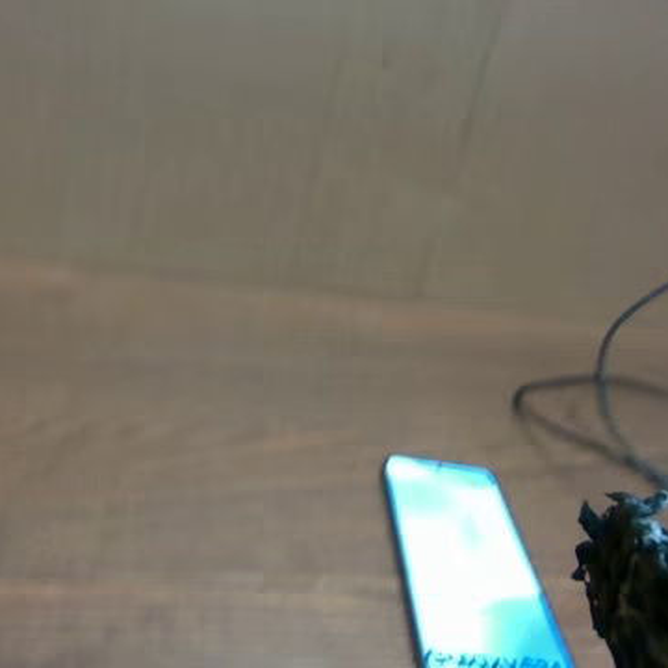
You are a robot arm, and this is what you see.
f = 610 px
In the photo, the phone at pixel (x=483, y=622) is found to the right of the gripper.
